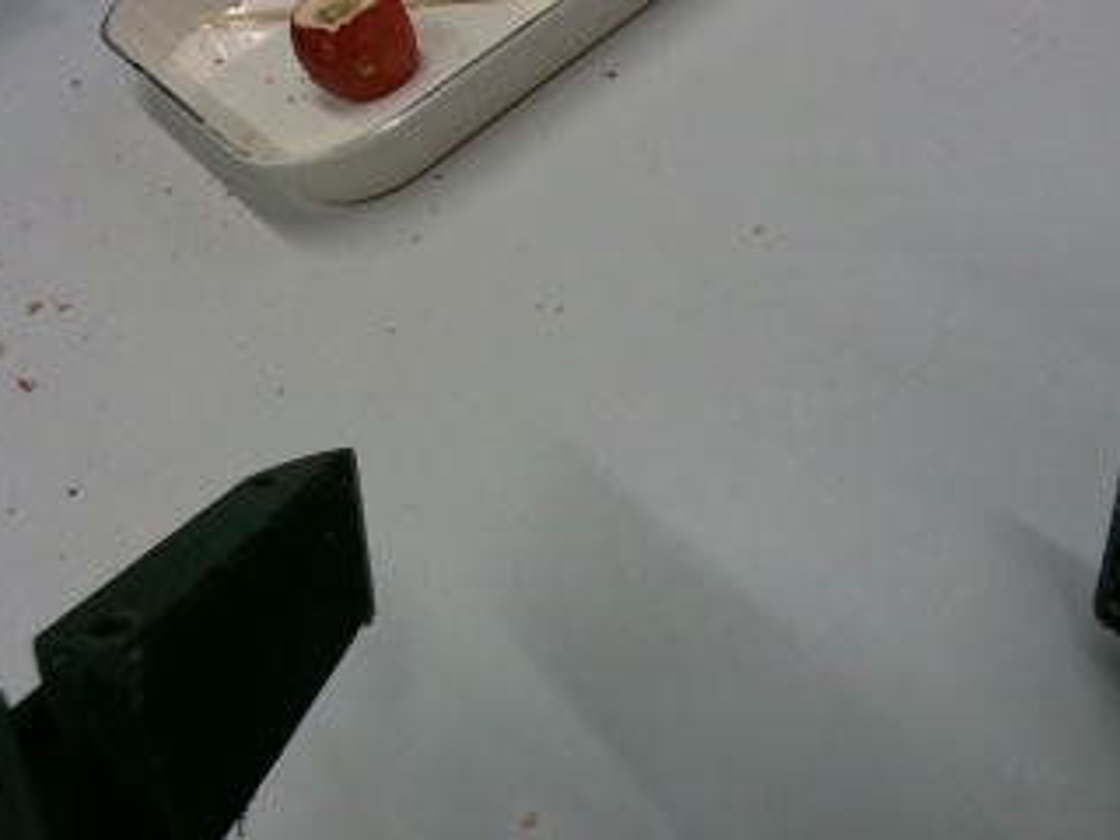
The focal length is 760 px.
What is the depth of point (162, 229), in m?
0.196
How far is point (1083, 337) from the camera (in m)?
0.124
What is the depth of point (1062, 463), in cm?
11.3
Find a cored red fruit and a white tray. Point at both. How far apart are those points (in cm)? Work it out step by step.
Cored red fruit: at (355, 43), depth ≈ 19.0 cm
White tray: at (428, 113), depth ≈ 17.0 cm
Difference in the image plane ≈ 3.6 cm
Depth difference = 19.0 - 17.0 = 2.0 cm
Straight-line distance = √(difference in the image plane² + depth difference²) = √(3.6² + 2.0²) = 4.1 cm
